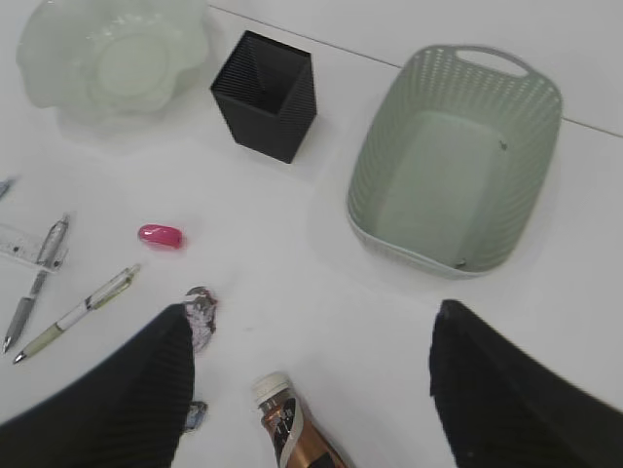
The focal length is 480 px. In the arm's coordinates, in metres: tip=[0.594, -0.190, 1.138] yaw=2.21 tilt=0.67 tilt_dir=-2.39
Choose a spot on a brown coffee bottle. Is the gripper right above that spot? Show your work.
Brown coffee bottle: at (292, 428)
Where the gripper would land: (334, 327)
Gap right in the image ≈ -0.036 m
Gap up in the image ≈ -0.083 m
Image right, in the arm's axes = (cos(yaw), sin(yaw)) = (cos(2.21), sin(2.21)) = (-0.597, 0.803)
Image up, in the arm's axes = (-sin(yaw), cos(yaw)) = (-0.803, -0.597)
Move = gap right * image right + gap up * image up = -0.036 * (-0.597, 0.803) + (-0.083) * (-0.803, -0.597) = (0.088, 0.021) m
Target = tip + move = (0.594, -0.190) + (0.088, 0.021) = (0.682, -0.169) m
Distance to move = sqrt(0.088^2 + 0.021^2) = 0.090 m
Lined up (within 0.02 m)? 0.090 >= 0.02, so no
